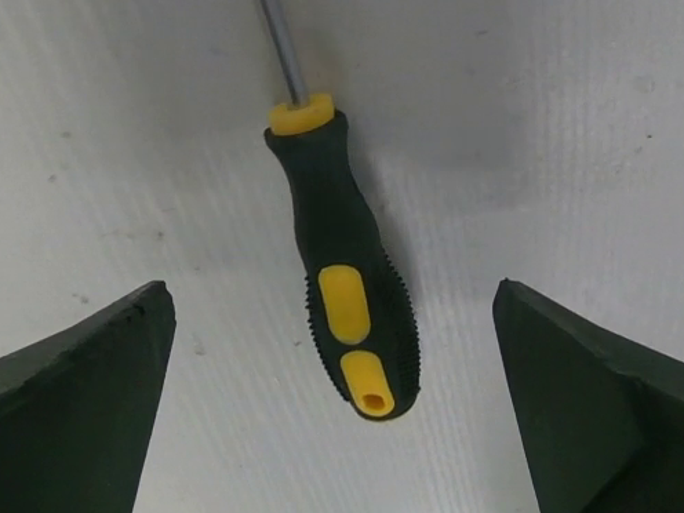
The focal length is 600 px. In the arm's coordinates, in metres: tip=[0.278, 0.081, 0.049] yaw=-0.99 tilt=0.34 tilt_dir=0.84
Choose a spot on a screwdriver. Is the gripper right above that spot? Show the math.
Screwdriver: at (363, 326)
Spot straight below the gripper: (339, 270)
Offset right in the image: about 0.007 m
Offset up in the image: about -0.015 m
Image right, in the arm's axes = (cos(yaw), sin(yaw)) = (cos(-0.99), sin(-0.99)) = (0.549, -0.836)
Image up, in the arm's axes = (-sin(yaw), cos(yaw)) = (0.836, 0.549)
Move = offset right * image right + offset up * image up = 0.007 * (0.549, -0.836) + (-0.015) * (0.836, 0.549) = (-0.009, -0.014) m
New position = tip + move = (0.278, 0.081) + (-0.009, -0.014) = (0.269, 0.067) m
Length of the move = sqrt((-0.009)^2 + (-0.014)^2) = 0.017 m
Lined up (within 0.02 m)? 0.017 < 0.02, so yes
